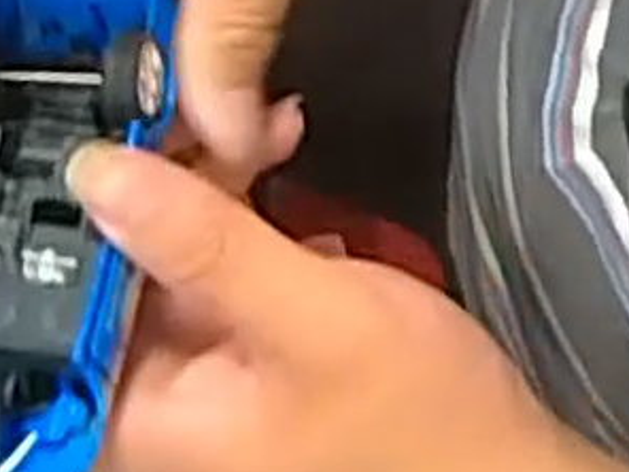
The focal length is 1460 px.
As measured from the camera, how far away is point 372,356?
0.976 feet

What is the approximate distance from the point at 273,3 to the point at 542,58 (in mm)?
103

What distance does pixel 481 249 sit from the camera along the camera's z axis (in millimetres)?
462

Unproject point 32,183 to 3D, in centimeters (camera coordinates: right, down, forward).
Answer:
(-5.9, -1.1, 30.5)

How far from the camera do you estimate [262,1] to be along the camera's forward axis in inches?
12.00

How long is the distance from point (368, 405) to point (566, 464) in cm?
5.4

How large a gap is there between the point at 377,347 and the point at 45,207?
0.07 meters

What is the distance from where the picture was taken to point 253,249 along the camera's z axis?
11.49 inches

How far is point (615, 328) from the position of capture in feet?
1.24

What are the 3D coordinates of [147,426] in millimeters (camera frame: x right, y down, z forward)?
(-35, 40, 309)

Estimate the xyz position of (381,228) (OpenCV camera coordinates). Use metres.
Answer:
(0.028, -0.003, 0.606)

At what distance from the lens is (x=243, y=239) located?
292 mm

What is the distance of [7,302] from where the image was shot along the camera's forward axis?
0.29 metres

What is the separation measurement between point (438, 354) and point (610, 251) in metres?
0.09

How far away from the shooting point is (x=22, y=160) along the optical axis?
31.8 centimetres

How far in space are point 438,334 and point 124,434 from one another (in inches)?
2.74

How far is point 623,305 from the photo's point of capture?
375mm
